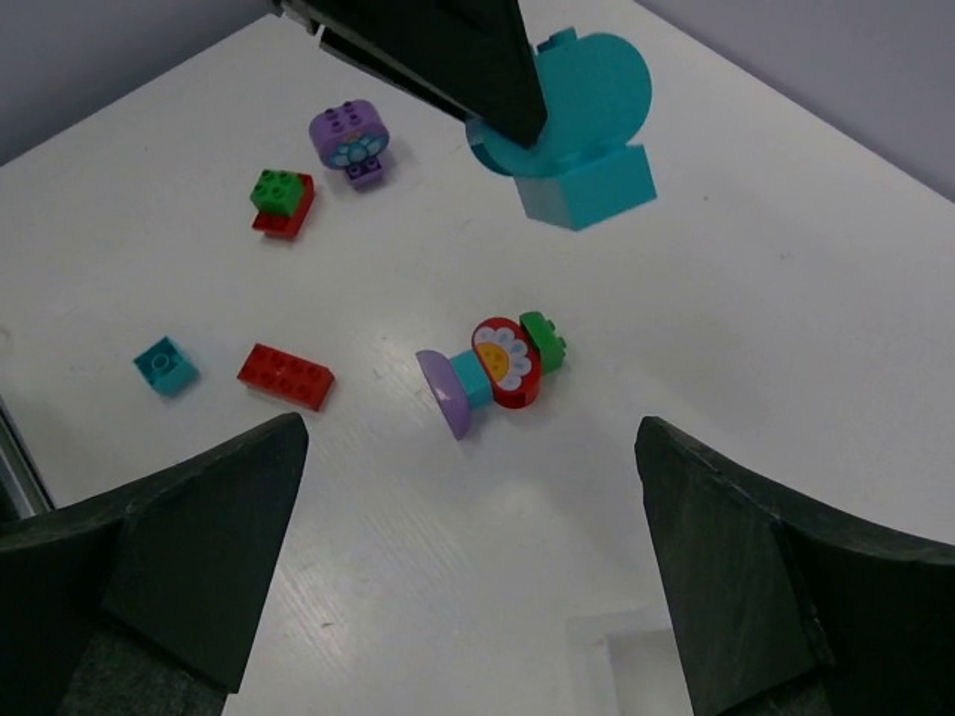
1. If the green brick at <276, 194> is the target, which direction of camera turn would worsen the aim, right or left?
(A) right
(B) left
(A)
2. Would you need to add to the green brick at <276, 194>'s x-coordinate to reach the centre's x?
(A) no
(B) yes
(B)
